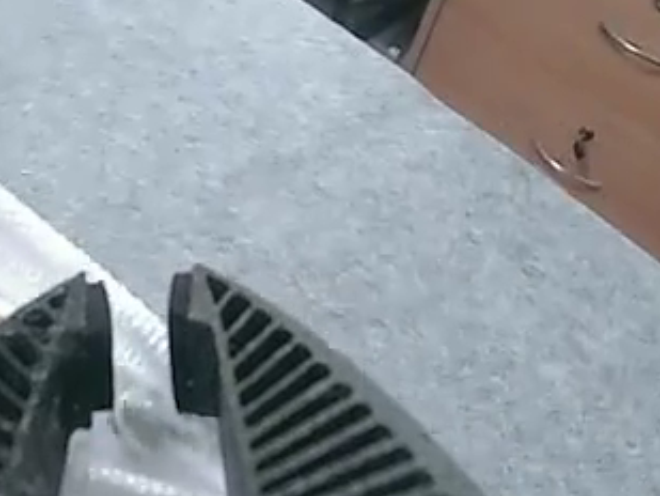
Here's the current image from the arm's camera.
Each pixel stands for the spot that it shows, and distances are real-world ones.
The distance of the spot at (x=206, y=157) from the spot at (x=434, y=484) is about 358 millimetres.
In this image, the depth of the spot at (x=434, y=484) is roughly 95 millimetres.
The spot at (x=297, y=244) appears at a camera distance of 424 millimetres.
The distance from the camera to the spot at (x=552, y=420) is 406 millimetres.
